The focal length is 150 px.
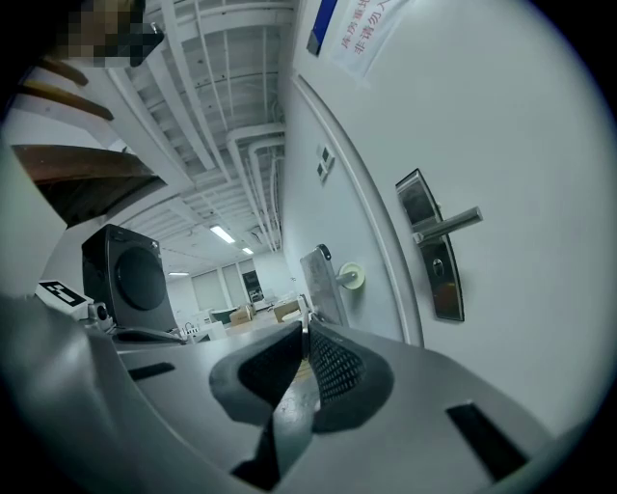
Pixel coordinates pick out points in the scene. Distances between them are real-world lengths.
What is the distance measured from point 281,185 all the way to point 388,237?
1916mm

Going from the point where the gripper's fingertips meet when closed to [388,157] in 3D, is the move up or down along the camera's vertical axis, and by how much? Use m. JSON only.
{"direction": "up", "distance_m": 0.277}

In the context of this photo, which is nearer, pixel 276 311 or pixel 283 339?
pixel 283 339

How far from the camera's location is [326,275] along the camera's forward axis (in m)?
0.584

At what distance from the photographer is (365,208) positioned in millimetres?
464

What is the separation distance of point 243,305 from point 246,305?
0.122m

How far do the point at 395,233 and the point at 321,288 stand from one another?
17.47 inches

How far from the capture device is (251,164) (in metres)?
1.367

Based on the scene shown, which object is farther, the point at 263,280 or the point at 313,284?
the point at 263,280

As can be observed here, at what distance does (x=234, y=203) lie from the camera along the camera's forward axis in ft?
7.931

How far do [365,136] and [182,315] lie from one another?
731.3cm

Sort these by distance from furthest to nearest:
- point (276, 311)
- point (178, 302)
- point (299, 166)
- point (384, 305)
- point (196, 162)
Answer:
point (178, 302) → point (276, 311) → point (196, 162) → point (299, 166) → point (384, 305)

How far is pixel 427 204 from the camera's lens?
0.775 feet

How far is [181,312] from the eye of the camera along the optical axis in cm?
449.1

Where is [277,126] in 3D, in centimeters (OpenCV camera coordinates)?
(-27.1, -107.1, 102.5)

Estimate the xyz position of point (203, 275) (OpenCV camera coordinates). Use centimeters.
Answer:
(-370.0, 87.0, 449.0)

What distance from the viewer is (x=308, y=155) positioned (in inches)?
31.56

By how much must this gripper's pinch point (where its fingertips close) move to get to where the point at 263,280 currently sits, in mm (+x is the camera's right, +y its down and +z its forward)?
(-1442, 898, 4446)

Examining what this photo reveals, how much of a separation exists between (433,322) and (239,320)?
546.3 cm

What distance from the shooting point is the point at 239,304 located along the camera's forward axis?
451.4cm

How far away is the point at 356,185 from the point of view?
471 millimetres

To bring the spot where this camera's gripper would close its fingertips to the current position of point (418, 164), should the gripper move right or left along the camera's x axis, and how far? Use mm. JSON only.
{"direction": "right", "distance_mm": 230}

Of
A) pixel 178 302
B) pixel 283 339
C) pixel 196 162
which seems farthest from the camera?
pixel 178 302

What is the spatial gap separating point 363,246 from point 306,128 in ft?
2.428

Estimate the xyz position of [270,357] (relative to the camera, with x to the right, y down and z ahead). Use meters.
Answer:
(-0.021, 0.058, 0.068)

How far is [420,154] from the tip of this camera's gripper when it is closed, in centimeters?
35.1

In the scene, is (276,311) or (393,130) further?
(276,311)
